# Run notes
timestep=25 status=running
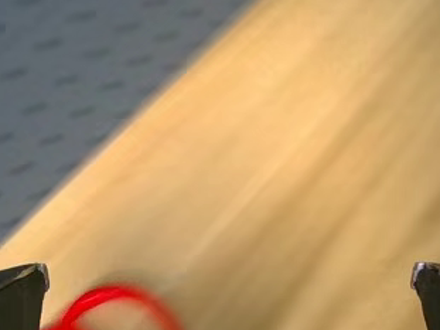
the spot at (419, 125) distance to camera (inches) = 12.3
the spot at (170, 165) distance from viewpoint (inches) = 12.6
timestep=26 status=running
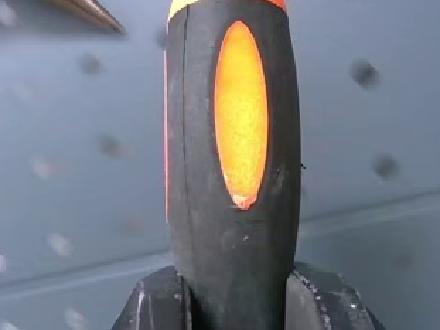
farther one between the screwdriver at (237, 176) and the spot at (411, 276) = spot at (411, 276)
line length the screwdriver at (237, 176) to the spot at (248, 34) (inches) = 0.9
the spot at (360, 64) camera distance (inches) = 5.8
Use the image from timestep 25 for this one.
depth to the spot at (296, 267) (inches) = 10.6
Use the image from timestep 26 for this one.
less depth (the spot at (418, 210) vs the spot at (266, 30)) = spot at (266, 30)
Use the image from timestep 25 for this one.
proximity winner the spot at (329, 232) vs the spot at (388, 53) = spot at (329, 232)
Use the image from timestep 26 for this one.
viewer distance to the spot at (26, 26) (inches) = 6.6
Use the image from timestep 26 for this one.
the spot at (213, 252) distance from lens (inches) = 3.4
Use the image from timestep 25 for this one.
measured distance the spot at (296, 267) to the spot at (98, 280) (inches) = 4.0
